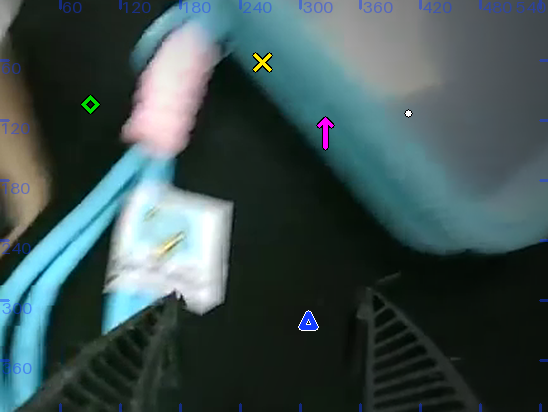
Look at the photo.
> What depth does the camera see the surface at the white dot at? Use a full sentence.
From the lens, the surface at the white dot is about 18.3 cm away.
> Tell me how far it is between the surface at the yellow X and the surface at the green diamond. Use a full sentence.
Taking depth into account, the surface at the yellow X and the surface at the green diamond are 5.2 cm apart.
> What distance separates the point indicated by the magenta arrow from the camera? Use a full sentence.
From the lens, the point indicated by the magenta arrow is about 16.8 cm away.
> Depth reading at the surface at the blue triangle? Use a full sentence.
In camera coordinates, the surface at the blue triangle has a depth of 16.5 cm.
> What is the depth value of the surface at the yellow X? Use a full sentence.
From the viewpoint of this photo, the surface at the yellow X is 17.2 cm away.
